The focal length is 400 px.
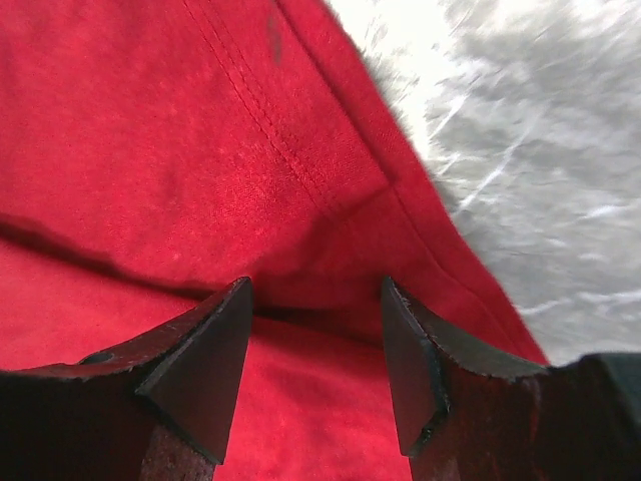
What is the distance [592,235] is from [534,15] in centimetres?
7.5

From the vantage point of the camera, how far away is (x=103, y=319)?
6.87 inches

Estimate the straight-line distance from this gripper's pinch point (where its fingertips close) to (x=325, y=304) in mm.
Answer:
14

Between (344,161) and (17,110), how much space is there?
13.0cm

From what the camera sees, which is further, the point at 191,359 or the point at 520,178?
the point at 520,178

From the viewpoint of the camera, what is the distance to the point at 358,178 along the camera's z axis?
0.458ft

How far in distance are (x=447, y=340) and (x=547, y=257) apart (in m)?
0.08

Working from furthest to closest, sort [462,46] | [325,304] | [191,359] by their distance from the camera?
[325,304] → [462,46] → [191,359]

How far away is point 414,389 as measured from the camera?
9.2cm

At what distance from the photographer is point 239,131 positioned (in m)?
0.14

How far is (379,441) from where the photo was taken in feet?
0.59

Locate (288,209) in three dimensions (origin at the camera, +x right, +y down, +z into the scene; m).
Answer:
(-0.015, -0.011, 0.146)

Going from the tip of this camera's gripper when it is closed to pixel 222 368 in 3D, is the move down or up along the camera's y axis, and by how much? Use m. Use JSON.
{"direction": "down", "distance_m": 0.018}

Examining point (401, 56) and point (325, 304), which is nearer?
point (401, 56)

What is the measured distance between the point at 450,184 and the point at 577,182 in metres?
0.04

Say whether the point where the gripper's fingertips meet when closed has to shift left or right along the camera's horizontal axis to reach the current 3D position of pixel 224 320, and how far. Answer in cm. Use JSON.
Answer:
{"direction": "left", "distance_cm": 2.5}

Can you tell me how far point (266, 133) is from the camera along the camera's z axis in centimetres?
13.8

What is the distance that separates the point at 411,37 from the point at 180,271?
0.12 meters

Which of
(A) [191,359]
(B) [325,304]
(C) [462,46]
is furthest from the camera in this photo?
(B) [325,304]

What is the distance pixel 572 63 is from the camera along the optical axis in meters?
0.12

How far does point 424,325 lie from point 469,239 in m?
0.06

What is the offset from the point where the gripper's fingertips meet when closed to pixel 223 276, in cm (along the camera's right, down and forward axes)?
(-3.8, -0.3, 1.4)

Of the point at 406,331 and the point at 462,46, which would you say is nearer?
the point at 406,331

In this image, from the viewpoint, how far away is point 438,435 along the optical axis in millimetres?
73

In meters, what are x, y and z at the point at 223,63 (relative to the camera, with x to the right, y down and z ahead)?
(-0.036, -0.059, 0.133)

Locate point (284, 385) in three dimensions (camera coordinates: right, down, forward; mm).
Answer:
(-19, 66, 176)

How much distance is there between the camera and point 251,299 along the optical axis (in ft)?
0.50
